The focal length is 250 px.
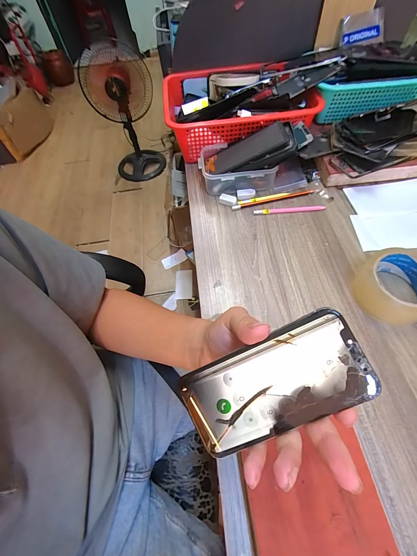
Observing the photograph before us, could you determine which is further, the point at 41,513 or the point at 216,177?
the point at 216,177

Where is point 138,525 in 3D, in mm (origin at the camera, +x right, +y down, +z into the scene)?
(-106, 374, 383)

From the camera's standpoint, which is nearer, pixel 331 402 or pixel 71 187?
pixel 331 402

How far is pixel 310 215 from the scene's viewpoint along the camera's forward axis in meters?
0.450

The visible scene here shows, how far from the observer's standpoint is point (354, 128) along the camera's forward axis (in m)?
0.473

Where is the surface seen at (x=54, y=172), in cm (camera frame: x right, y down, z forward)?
(-106.4, -72.9, 175.4)

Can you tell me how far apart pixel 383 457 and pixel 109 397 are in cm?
35.0

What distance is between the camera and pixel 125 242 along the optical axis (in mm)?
1426

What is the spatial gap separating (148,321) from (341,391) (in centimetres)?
25.2

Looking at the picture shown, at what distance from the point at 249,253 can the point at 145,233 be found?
1131mm

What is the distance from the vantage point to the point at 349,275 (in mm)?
385

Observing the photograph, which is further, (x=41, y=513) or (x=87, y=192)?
(x=87, y=192)

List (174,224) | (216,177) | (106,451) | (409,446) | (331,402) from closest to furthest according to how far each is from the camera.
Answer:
1. (331,402)
2. (409,446)
3. (106,451)
4. (216,177)
5. (174,224)

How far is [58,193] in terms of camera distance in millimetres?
1707

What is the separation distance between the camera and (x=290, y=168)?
19.92 inches

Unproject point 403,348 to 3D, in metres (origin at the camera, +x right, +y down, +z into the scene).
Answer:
(0.254, 0.092, 0.324)

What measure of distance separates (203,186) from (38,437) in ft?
1.498

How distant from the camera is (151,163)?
1.675 metres

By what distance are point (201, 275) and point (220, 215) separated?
13.1 cm

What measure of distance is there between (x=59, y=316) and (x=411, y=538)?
418 mm

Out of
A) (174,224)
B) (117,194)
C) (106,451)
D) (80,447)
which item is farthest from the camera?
(117,194)

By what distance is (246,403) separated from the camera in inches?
7.67

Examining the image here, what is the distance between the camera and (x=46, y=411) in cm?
27.9
